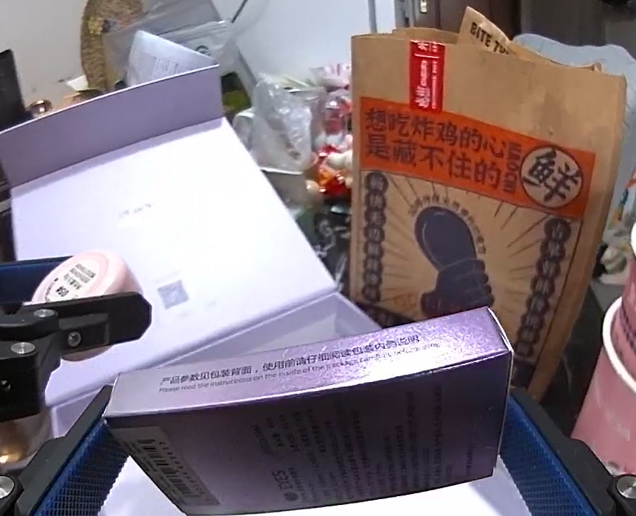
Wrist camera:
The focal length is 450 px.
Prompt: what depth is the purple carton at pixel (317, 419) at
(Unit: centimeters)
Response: Roughly 8.9 cm from the viewpoint.

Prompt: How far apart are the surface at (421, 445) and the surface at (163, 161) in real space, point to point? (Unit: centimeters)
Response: Around 35.6 cm.

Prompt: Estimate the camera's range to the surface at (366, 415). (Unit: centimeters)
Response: The surface at (366, 415) sits about 8.9 cm away.

